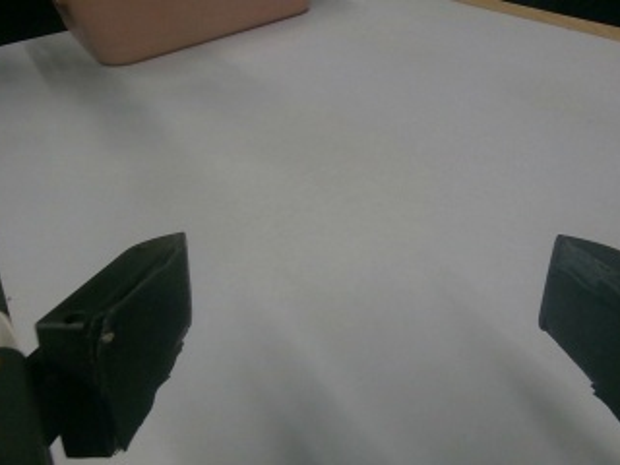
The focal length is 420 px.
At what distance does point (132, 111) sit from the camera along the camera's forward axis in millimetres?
351

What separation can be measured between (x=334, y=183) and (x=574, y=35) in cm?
31.5

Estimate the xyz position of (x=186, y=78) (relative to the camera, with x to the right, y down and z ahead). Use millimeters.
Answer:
(-112, -141, 388)

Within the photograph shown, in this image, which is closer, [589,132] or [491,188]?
[491,188]

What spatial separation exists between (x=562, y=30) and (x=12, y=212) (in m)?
0.492

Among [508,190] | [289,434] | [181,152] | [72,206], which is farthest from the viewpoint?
[181,152]

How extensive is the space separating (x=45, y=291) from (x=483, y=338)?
0.691 feet

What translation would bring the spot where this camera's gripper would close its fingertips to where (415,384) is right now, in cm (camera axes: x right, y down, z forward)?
(2.9, 5.3, 5.2)

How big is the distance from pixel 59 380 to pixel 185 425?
4.34 inches

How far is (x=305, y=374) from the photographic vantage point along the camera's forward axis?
0.560 ft

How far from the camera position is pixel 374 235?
0.224 metres

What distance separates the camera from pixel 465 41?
39.9 centimetres

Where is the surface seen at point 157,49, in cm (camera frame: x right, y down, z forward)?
(-15.2, -18.4, 42.6)

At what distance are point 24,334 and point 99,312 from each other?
0.561 ft

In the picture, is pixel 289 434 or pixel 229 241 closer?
pixel 289 434

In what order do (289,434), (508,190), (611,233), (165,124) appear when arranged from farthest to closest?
1. (165,124)
2. (508,190)
3. (611,233)
4. (289,434)

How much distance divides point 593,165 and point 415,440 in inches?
8.09

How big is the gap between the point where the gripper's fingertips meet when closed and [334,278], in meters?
0.095

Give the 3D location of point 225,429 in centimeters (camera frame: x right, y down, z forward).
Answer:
(-3.1, 7.4, 15.8)

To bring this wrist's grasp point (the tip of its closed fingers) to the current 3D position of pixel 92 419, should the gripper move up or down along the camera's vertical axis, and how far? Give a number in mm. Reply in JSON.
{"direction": "down", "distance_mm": 22}

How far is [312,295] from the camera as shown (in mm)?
199

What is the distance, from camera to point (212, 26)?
1.444 ft

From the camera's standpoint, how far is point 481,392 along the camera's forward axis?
159 mm

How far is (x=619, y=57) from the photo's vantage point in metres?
0.352

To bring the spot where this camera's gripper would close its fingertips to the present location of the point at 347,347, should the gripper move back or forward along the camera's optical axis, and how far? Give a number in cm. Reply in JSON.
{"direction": "forward", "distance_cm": 6.6}

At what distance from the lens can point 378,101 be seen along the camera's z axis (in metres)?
0.328

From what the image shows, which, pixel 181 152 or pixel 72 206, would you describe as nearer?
pixel 72 206
